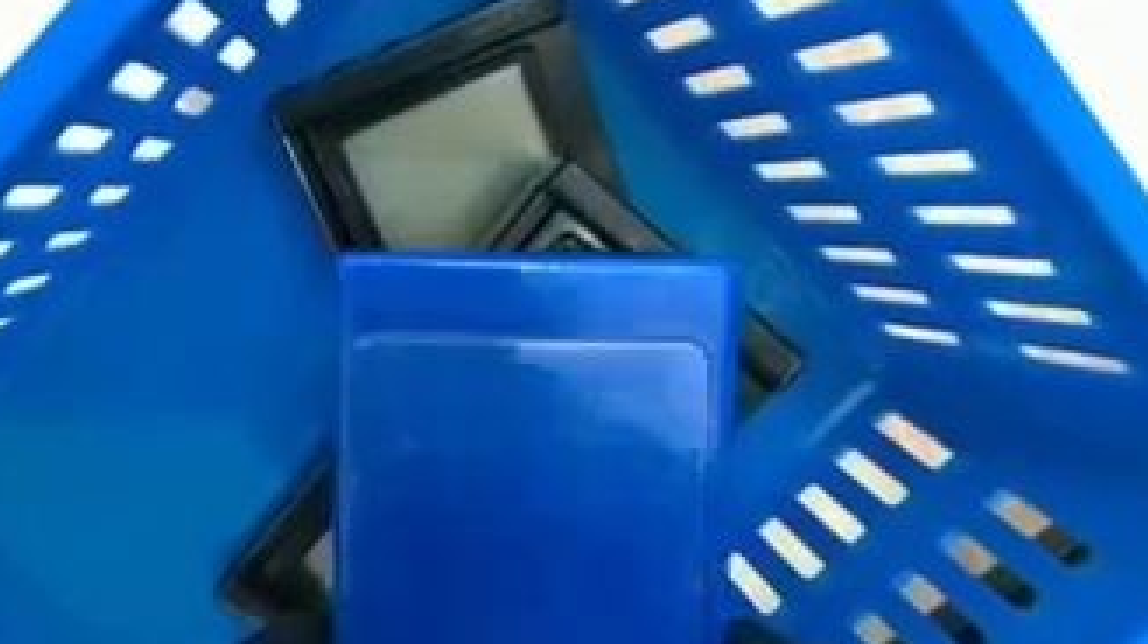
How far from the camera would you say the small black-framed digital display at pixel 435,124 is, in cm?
Close to 13.7 centimetres.
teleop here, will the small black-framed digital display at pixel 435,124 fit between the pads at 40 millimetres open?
yes
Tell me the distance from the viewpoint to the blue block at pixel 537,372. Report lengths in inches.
The depth is 3.6 inches.
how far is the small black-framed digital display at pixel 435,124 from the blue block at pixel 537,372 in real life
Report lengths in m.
It comes to 0.057 metres.
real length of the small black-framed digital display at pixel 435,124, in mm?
Around 37 millimetres, longest side.
